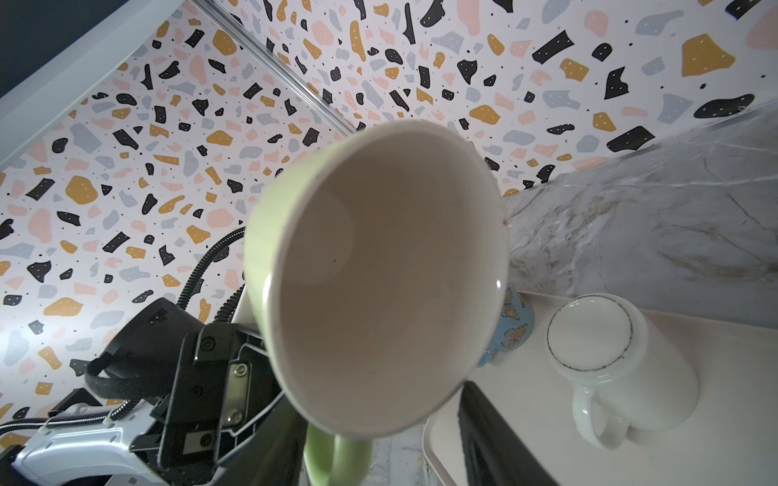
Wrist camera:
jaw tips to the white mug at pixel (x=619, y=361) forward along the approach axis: 9 cm.
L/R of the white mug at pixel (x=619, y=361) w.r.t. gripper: Right.
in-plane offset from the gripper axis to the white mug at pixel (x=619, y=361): Right 18 cm, down 8 cm.
